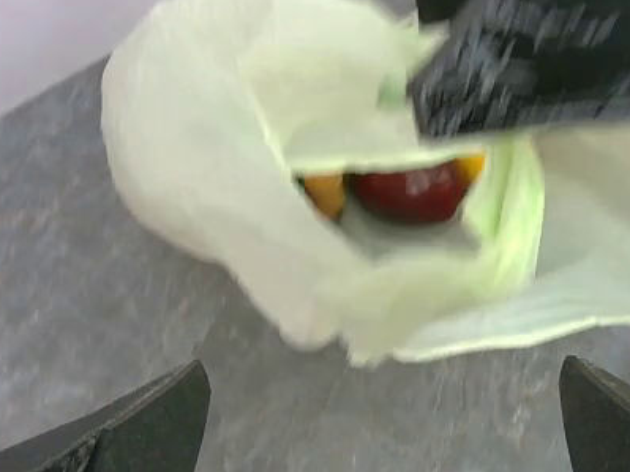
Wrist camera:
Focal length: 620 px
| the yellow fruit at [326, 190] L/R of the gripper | Left |
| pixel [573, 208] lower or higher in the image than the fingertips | Higher |
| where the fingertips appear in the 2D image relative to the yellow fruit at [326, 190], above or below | Below |
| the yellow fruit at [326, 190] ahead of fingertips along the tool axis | 0.270 metres |
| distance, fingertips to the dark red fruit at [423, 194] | 0.311 metres |
